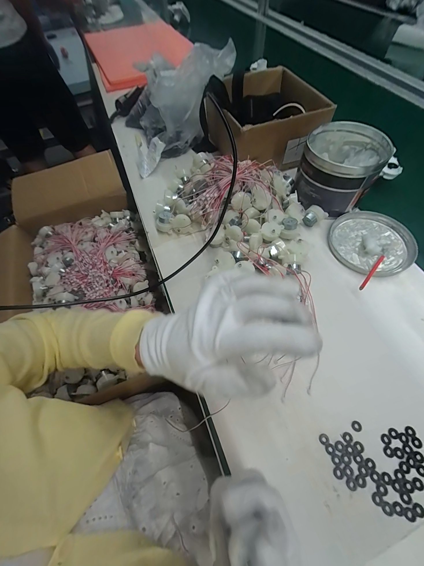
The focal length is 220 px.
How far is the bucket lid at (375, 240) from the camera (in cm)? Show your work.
Endpoints: (327, 243), (417, 243)
Actual span ≈ 15.1 cm
Apparent span = 417 - 327 = 90 px
Depth = focal length × actual span / apparent span = 220 × 15.1 / 90 = 36.9 cm
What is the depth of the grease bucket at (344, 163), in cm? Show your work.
Endpoints: (367, 124), (304, 208)
Actual span ≈ 18.9 cm
Apparent span = √((367 - 304)² + (208 - 124)²) = 105 px
Depth = focal length × actual span / apparent span = 220 × 18.9 / 105 = 39.6 cm
